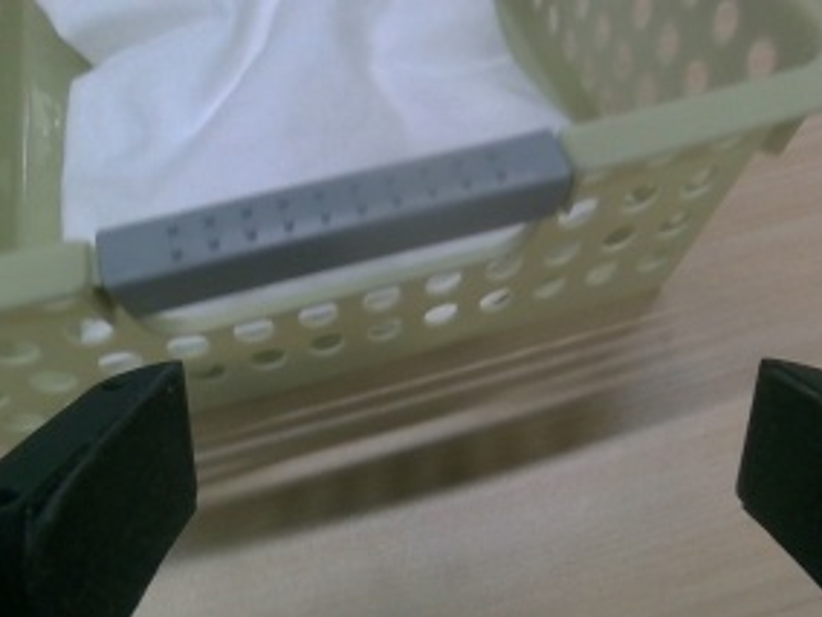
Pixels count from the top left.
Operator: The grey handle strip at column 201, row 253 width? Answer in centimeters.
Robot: 1.4
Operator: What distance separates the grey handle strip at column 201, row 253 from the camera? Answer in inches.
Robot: 3.9
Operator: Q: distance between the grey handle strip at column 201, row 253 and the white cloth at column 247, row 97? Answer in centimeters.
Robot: 12.0
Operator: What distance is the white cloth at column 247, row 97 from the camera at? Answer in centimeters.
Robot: 19.8
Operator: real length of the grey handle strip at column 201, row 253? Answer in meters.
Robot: 0.078
